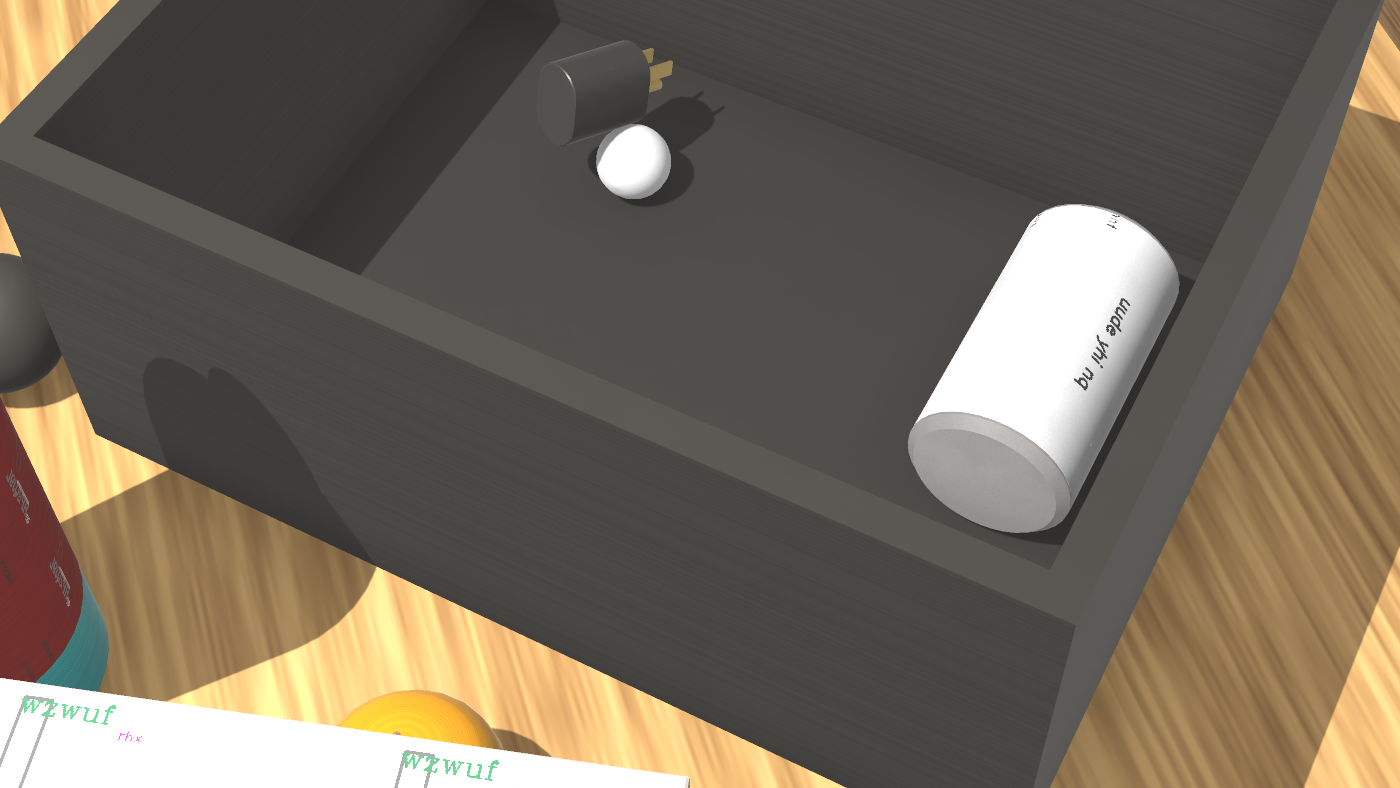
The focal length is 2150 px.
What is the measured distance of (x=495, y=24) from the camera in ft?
3.27

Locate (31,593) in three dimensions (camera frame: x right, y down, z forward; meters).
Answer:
(-0.227, 0.068, 0.730)

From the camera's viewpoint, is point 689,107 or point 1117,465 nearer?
point 1117,465

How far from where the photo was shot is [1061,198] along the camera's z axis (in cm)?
92.2

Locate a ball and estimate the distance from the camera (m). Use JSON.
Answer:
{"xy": [633, 161], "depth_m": 0.909}

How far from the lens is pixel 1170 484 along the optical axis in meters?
0.74

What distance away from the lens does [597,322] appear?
0.89m

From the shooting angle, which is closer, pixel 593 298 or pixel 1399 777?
pixel 1399 777

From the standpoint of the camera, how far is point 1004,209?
928 millimetres

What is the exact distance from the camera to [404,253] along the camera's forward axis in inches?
36.10

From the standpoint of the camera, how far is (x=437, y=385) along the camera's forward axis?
2.283 feet

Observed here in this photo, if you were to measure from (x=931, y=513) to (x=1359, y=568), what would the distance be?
164mm

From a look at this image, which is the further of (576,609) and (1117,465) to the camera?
(576,609)

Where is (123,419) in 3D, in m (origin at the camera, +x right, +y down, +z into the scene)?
(-0.226, 0.010, 0.842)

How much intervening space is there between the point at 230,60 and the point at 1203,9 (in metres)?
0.37

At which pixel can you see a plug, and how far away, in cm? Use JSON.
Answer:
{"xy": [597, 91], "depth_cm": 88.9}

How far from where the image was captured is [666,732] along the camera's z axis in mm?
787

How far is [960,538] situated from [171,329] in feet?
0.98

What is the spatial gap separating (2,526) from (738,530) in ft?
0.79
